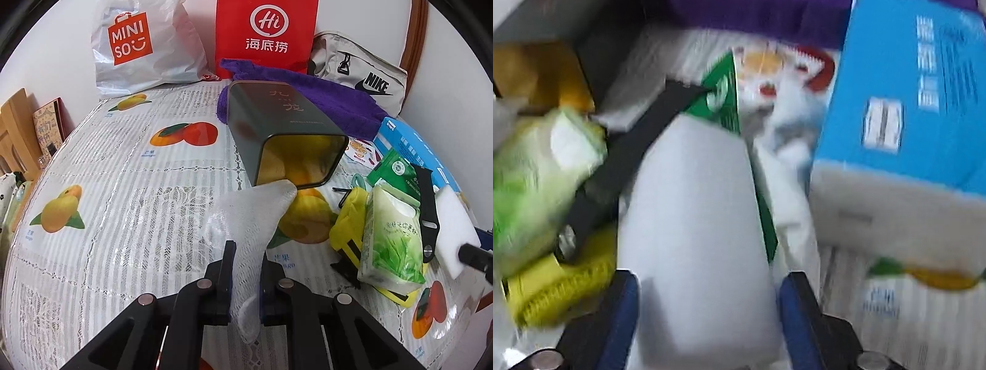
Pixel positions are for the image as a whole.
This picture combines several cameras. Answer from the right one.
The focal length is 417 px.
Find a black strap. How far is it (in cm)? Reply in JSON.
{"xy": [627, 156], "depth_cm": 15.8}
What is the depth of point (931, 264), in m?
0.167
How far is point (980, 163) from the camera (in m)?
0.138
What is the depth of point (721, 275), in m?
0.115
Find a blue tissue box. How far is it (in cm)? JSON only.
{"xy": [923, 115], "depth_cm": 15.3}
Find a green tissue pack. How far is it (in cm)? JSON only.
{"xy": [525, 182], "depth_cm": 17.2}
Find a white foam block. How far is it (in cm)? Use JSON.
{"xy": [694, 237], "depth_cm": 12.1}
